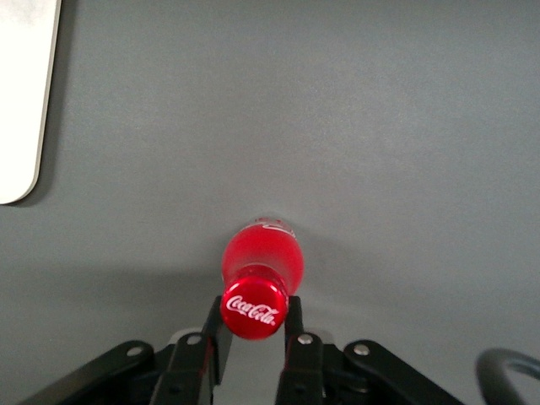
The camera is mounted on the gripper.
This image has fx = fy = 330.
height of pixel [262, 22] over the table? Measured up from the table, pixel [262, 22] is at 0 millimetres.
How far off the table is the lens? The camera is 305 millimetres above the table.
